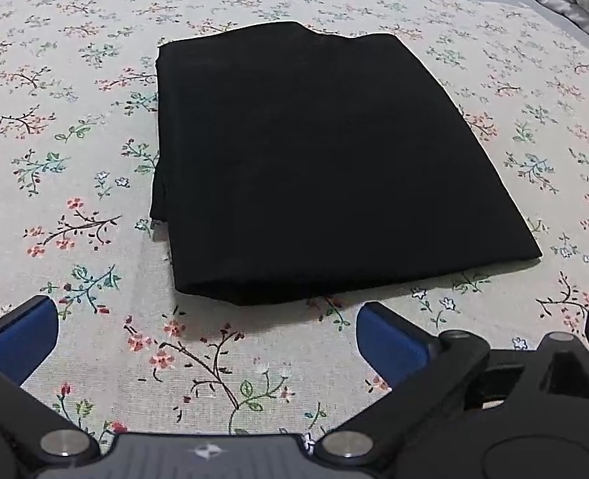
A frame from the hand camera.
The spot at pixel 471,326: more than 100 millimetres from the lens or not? Yes.
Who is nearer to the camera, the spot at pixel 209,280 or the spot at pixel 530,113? spot at pixel 209,280
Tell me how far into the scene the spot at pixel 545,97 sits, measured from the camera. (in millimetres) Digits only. 429
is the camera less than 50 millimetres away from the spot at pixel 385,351 No.
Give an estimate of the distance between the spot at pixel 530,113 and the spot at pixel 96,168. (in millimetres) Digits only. 365
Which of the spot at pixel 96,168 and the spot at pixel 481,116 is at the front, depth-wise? spot at pixel 96,168
